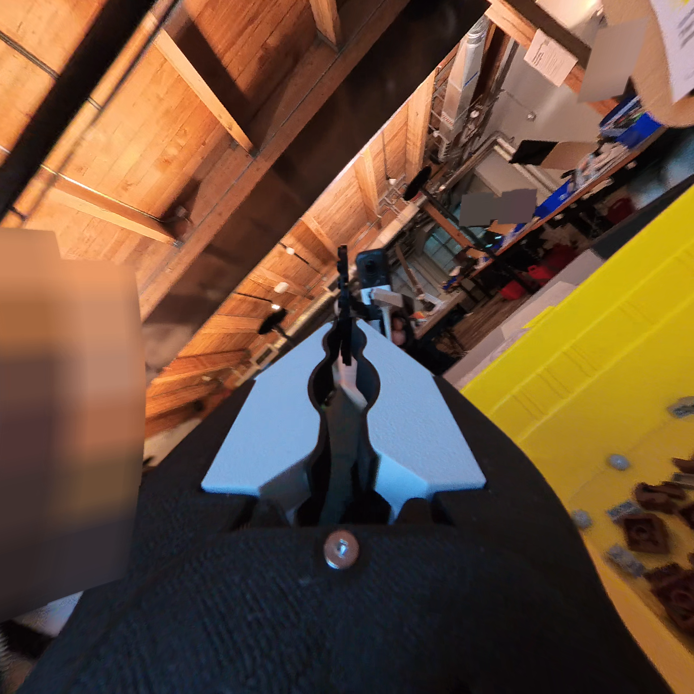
### For this image, determine the depth of the surface at column 677, row 172. I need it in m. Leave out the unit.
1.78

### depth of the surface at column 461, row 99
I need it in m. Leave out the unit.
4.09

### Give the depth of the surface at column 582, row 450 relative to the camera. I need it in m. Leave out the unit.
0.20

### quick q: the surface at column 121, row 187 under 1.2 m from the cam? (yes/no)
no

### Please give distance of the surface at column 582, row 450 from the surface at column 461, row 99. I need it in m. Leave out the unit.
5.46

### The surface at column 72, row 232 is how far from the camera in m? Leave out the unit.
2.53

